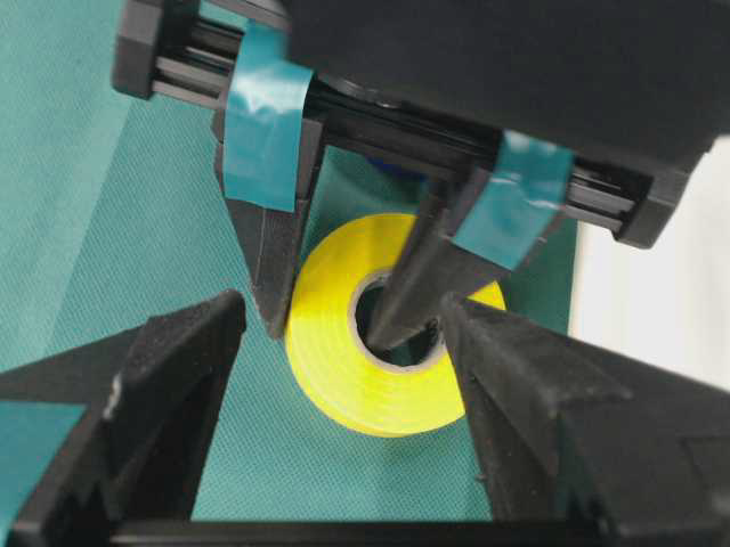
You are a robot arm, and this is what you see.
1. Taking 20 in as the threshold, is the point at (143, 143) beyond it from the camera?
no
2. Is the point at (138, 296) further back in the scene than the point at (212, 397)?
yes
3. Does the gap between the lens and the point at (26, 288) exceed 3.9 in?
yes
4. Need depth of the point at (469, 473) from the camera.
Depth: 9.9 in.
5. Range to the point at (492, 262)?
6.7 in from the camera.
